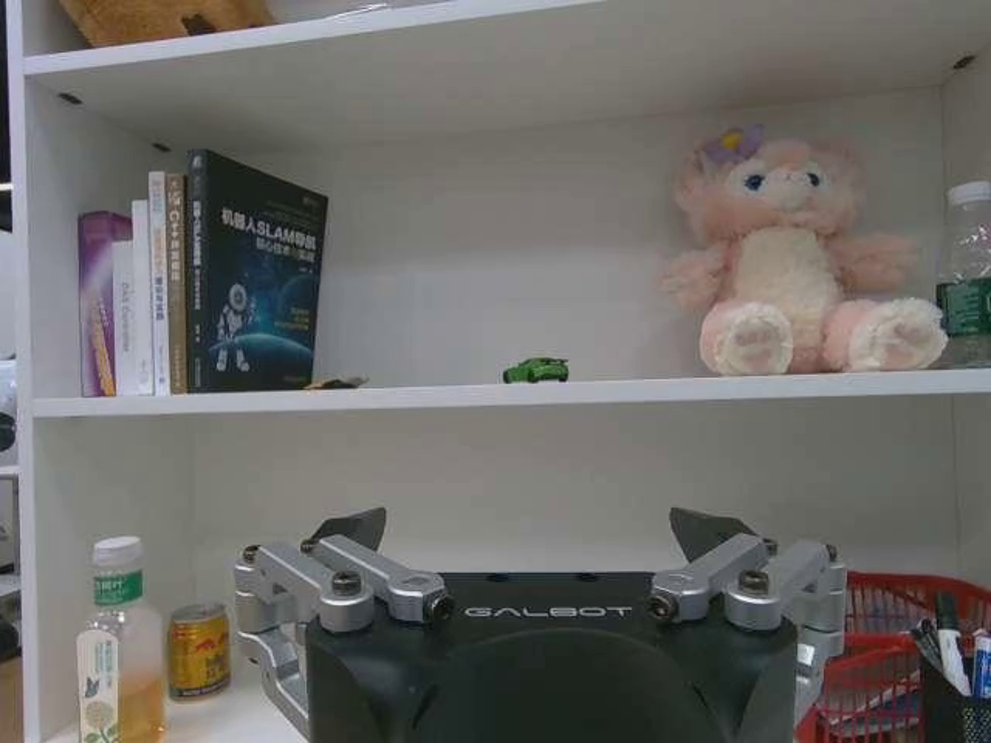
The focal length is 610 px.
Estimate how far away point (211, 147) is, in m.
0.797
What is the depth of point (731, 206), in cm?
62.0
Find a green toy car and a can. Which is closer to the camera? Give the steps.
Green toy car: at (536, 370), depth ≈ 56.8 cm
Can: at (197, 649), depth ≈ 67.7 cm
Compare the depths: 56.8 < 67.7
Closer to the camera: green toy car
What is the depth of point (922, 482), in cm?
69.1
